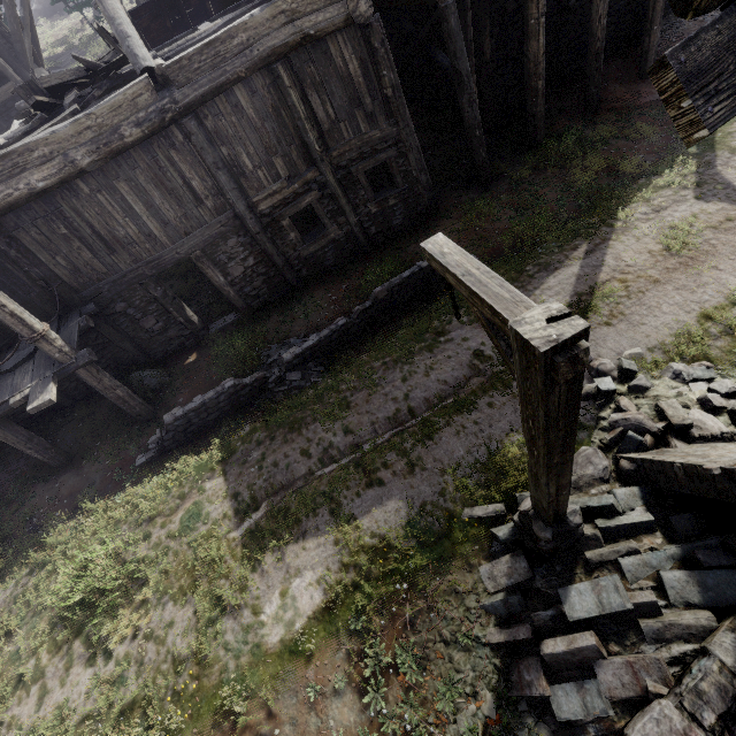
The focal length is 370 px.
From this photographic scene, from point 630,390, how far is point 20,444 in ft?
42.2

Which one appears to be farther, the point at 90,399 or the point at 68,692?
the point at 90,399

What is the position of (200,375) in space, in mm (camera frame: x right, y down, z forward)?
(-4643, 207, 10211)

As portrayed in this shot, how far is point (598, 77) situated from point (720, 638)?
15195 mm

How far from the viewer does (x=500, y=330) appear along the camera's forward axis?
243cm

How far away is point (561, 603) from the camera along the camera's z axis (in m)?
4.69

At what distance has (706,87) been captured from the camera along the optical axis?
1.86 metres

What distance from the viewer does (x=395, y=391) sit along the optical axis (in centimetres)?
785

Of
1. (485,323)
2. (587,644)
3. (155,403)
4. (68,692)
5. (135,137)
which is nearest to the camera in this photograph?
(485,323)

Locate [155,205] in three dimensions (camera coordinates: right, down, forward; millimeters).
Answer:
(-5072, -3890, 8797)

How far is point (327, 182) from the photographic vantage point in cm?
998

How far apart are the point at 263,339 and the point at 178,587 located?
6010 mm

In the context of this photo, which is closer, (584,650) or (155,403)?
(584,650)

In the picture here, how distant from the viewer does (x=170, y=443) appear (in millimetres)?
8656

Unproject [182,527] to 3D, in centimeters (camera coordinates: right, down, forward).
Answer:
(-366, 314, 725)

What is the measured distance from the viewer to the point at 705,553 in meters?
4.32

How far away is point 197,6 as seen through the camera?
12781 millimetres

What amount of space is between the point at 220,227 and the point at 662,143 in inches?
496

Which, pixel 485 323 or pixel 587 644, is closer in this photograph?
pixel 485 323

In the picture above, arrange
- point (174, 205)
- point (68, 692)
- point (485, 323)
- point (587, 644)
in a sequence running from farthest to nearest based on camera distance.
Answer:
point (174, 205), point (68, 692), point (587, 644), point (485, 323)

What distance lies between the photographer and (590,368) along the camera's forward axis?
6664 millimetres

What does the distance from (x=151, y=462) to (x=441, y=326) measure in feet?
24.8

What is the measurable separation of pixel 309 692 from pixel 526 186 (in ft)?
43.3
